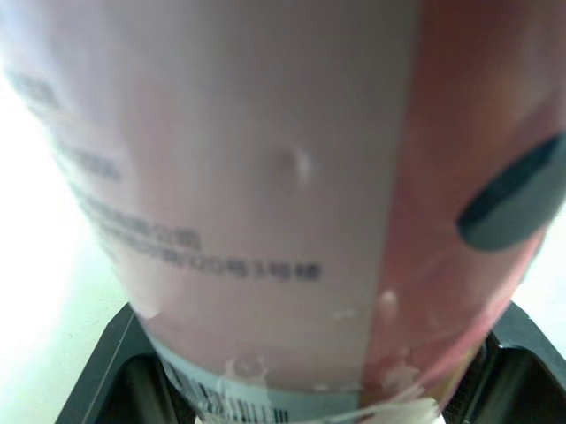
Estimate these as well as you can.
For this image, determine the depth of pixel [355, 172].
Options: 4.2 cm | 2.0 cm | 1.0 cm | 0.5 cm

4.2 cm

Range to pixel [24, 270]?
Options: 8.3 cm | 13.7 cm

13.7 cm

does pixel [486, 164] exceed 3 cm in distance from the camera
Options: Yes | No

Yes

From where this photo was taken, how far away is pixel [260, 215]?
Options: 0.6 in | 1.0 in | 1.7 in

1.7 in

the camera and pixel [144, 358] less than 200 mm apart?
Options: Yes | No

Yes

